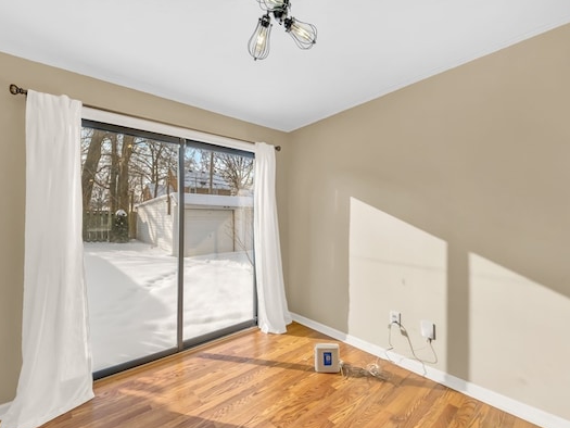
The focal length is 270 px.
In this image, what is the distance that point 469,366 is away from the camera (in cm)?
200

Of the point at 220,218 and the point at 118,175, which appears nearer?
the point at 118,175

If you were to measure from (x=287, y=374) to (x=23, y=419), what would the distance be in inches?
70.1

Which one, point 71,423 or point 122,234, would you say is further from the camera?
point 122,234

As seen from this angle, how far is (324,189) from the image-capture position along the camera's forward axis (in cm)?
316

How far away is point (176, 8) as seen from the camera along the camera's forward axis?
1569mm

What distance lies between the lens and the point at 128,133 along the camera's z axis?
7.84 ft

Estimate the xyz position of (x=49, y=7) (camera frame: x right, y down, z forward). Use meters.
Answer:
(-1.34, -1.17, 1.55)

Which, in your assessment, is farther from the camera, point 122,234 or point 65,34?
point 122,234

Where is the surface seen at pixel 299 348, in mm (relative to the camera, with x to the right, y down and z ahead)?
(141, 1375, 2737)

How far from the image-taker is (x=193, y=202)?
2.82 meters

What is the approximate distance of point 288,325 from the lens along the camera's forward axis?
3.30m

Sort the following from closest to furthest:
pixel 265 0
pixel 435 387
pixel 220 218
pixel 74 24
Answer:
pixel 265 0
pixel 74 24
pixel 435 387
pixel 220 218

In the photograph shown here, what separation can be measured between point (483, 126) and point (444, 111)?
1.05 feet

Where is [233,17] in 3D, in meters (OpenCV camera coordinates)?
(-0.31, -1.17, 1.65)

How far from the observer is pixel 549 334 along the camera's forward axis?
5.56 feet

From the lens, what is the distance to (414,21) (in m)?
1.69

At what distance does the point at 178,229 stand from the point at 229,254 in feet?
2.26

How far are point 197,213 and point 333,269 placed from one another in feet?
5.30

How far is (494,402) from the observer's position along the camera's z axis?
1876mm

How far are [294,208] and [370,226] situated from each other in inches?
45.0

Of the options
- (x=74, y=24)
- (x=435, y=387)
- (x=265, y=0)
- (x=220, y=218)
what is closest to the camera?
(x=265, y=0)

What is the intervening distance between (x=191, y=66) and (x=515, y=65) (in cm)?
232
